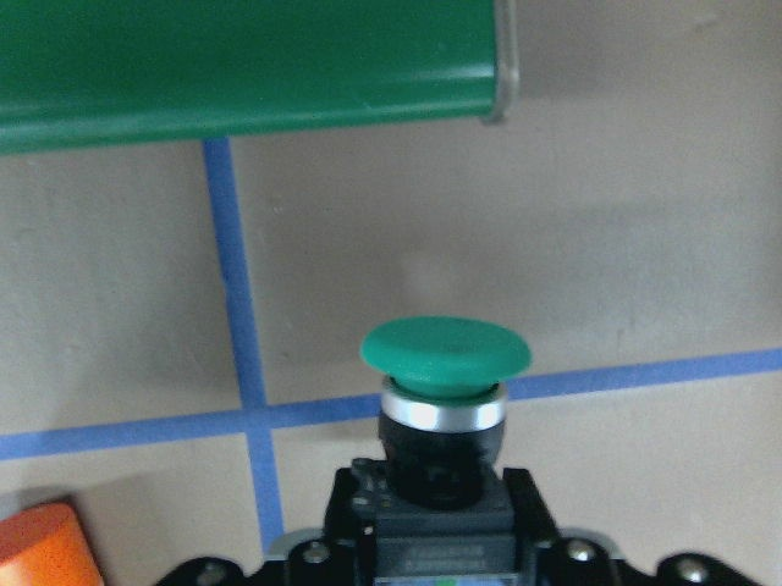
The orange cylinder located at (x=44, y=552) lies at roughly 18.6 centimetres from the camera.
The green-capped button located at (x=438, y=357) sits 12.9 centimetres from the camera.
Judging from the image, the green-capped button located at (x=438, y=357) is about 4.3 centimetres long.
